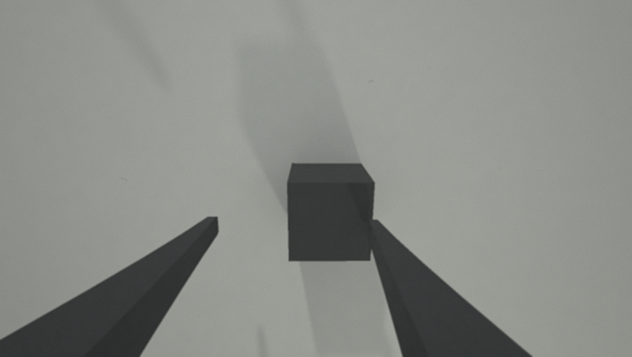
The point at (187, 351) sits deeper in the scene than the point at (497, 59), by 4.1 centimeters.
In this image, the depth of the cube at (329, 212) is roughly 12.6 centimeters.
Between the point at (593, 299) and the point at (440, 157), the one that lies farther from the camera is the point at (593, 299).
Seen from the camera, the point at (468, 300) lies at a depth of 18.0 centimeters.
The vector from the point at (593, 299) to the cube at (329, 212) has a length of 17.3 centimeters.
The point at (425, 4) has a depth from the camera of 13.8 centimeters.
